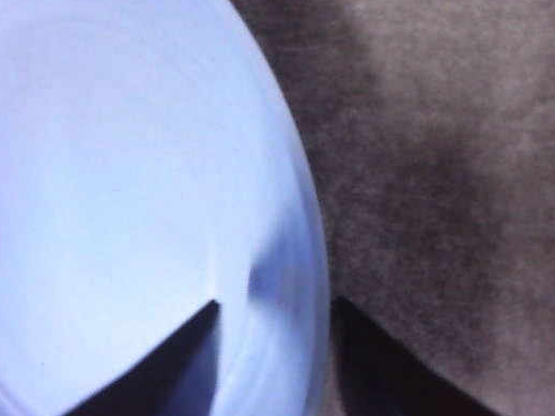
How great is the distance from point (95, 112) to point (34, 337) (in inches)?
3.08

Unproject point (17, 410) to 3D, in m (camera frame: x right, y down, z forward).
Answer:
(-0.089, 0.069, 0.168)

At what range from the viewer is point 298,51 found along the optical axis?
11.9 centimetres

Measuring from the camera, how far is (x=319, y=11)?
115 millimetres

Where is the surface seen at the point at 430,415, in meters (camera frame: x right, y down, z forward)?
(0.023, 0.031, 0.073)

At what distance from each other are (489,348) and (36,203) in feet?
0.437

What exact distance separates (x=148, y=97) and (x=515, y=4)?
3.51 inches

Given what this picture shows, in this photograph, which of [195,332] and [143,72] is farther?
[143,72]

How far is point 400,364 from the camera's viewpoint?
0.296 ft

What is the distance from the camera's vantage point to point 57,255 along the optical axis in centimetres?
15.1

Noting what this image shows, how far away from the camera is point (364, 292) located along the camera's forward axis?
0.121 metres

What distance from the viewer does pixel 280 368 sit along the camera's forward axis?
125 millimetres

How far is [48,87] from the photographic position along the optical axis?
142 millimetres

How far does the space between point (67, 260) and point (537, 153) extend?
0.130 meters

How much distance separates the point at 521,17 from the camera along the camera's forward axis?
0.097 m

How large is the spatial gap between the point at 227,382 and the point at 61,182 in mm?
76

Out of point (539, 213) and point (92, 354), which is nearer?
point (539, 213)

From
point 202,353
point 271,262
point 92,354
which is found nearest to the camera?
point 202,353

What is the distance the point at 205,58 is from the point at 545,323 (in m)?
0.099

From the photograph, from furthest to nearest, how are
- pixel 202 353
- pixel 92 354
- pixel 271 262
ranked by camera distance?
pixel 92 354 → pixel 271 262 → pixel 202 353

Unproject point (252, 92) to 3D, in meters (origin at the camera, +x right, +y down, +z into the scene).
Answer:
(-0.006, -0.028, 0.118)

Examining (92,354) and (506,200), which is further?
(92,354)

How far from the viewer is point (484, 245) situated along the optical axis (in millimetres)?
107
